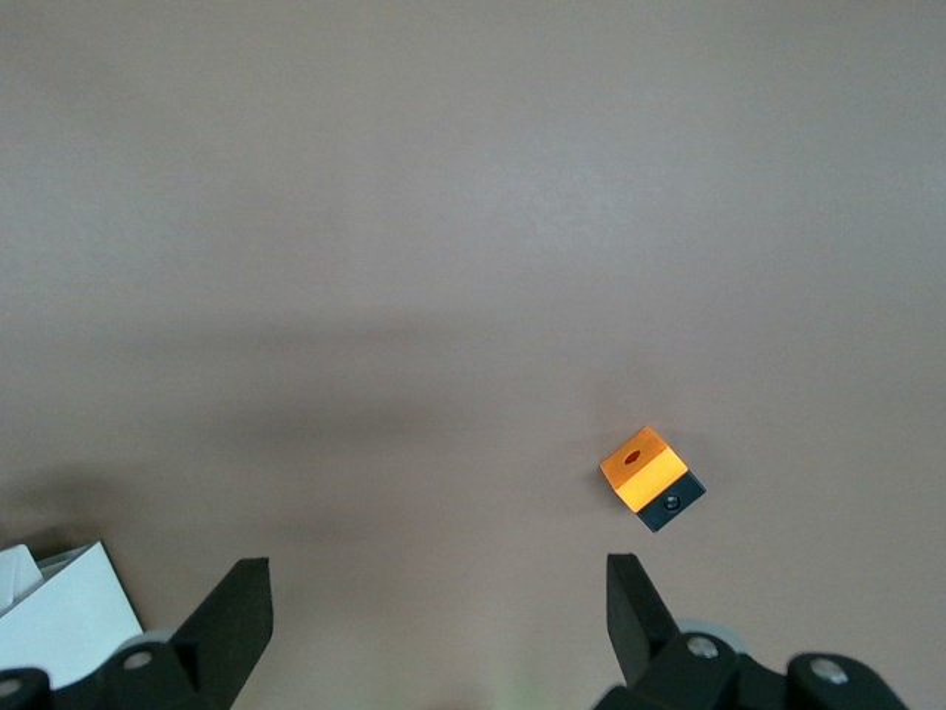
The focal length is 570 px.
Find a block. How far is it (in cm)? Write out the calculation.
Location: (645, 472)
Edges: (622, 445), (680, 512)
Apparent span = √((680 - 622)² + (512 - 445)²) = 89 px
Real span ≈ 9.4 cm
Distance = focal length · real span / apparent span = 570 · 9.4 / 89 = 60.2 cm
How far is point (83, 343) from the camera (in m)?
0.625
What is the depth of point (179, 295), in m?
0.617
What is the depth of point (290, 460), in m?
0.651
